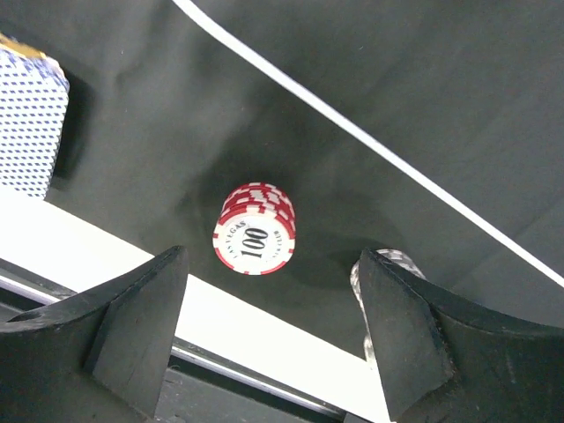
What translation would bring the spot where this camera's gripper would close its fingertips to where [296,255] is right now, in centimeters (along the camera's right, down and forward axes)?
(1.3, 0.9, 6.3)

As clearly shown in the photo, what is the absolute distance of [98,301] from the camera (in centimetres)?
8.4

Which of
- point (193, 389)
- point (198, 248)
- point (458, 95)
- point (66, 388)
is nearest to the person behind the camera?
point (66, 388)

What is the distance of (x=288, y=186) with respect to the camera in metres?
0.189

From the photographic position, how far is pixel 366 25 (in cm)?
15.0

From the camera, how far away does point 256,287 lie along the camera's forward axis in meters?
0.226

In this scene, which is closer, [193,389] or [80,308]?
[80,308]

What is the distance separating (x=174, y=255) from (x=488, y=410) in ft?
0.343

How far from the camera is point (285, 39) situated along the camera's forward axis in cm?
15.3

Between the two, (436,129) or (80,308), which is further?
(436,129)

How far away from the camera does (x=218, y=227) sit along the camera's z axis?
16.8 centimetres

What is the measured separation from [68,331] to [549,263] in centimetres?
25.5

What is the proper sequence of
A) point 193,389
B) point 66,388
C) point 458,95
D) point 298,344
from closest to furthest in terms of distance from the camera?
1. point 66,388
2. point 458,95
3. point 298,344
4. point 193,389

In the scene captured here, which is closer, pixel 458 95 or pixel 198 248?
pixel 458 95

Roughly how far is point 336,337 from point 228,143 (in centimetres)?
15.9

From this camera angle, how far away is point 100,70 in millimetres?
160

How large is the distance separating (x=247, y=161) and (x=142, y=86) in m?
0.061

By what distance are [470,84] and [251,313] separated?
0.609 feet

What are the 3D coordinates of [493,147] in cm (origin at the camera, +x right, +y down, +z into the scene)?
(10.9, -3.2, 17.7)

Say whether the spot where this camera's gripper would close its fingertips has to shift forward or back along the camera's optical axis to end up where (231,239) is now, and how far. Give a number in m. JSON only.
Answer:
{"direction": "forward", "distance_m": 0.021}

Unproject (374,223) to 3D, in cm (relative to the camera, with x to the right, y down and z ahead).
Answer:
(5.4, 0.8, 20.0)

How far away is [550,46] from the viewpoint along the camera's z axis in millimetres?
153

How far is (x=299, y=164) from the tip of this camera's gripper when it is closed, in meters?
0.056

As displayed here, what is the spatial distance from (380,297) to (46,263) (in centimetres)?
20.9

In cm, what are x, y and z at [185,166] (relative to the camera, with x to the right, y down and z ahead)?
(-5.0, -2.3, 18.4)

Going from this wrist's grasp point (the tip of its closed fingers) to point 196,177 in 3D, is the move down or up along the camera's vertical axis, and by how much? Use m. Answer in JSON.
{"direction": "up", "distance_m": 0.036}

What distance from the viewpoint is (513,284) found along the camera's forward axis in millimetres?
221
